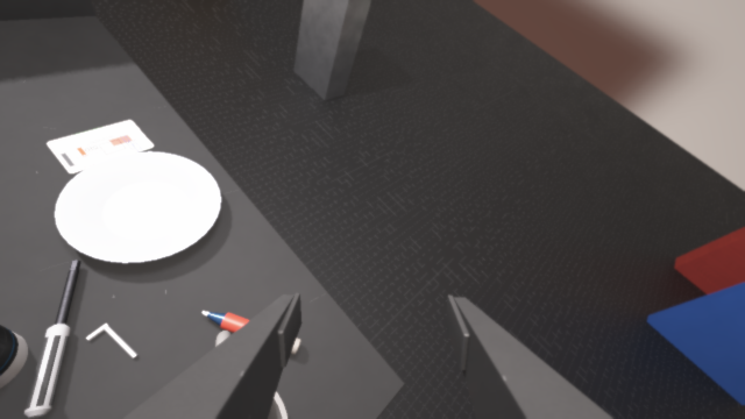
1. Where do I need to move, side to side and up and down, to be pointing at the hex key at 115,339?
left 219 millimetres, down 119 millimetres
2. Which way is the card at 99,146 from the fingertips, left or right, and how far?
left 322 millimetres
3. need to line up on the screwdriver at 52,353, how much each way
left 246 millimetres, down 113 millimetres
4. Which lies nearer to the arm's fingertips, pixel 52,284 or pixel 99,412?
pixel 99,412
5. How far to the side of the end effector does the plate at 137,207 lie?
left 253 millimetres
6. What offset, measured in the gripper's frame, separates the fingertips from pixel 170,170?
left 238 millimetres, up 3 millimetres, forward 278 millimetres
